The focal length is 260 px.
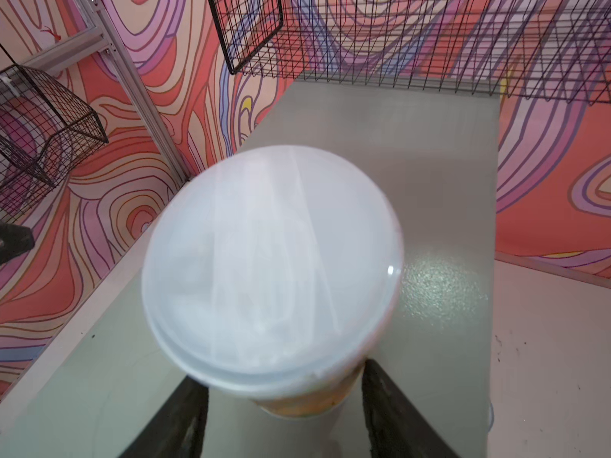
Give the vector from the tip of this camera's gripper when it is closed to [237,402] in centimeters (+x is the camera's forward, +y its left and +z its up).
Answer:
(3.0, 2.3, -3.0)

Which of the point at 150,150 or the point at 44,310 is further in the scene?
the point at 150,150

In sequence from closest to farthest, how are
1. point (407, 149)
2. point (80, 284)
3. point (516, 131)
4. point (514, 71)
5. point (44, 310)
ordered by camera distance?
point (407, 149)
point (514, 71)
point (516, 131)
point (44, 310)
point (80, 284)

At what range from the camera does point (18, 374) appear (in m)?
0.513

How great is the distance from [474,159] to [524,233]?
43.8 centimetres

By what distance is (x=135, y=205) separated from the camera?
0.693 meters

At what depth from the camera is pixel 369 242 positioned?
66 millimetres

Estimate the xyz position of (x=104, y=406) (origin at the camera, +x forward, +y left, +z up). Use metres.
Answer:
(0.125, 0.106, -0.088)

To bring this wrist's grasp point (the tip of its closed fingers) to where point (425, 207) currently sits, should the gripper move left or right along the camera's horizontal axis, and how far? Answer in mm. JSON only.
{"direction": "right", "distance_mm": 92}

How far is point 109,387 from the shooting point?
0.427 feet

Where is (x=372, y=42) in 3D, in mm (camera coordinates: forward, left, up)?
(398, -97, 264)

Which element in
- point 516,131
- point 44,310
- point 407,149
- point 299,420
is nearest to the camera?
point 299,420

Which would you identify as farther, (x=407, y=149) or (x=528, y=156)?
(x=528, y=156)

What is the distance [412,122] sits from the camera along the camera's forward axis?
0.786ft

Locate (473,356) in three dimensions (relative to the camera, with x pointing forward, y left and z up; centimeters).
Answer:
(13.1, -7.9, -5.7)

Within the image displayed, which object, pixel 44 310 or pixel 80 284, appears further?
pixel 80 284

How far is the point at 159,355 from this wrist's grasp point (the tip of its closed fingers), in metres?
0.087

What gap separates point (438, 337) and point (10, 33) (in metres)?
0.737

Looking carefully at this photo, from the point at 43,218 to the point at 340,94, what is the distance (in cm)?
65.2

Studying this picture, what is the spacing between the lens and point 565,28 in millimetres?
330

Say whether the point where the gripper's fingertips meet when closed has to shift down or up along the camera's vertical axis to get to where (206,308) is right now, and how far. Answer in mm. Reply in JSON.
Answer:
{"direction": "up", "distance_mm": 32}

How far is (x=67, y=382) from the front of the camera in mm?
133

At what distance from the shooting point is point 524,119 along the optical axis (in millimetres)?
408

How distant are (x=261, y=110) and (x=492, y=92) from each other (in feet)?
1.394

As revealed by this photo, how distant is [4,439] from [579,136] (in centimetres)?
64.6

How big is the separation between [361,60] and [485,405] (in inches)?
17.45

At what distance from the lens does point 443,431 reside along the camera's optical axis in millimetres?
115
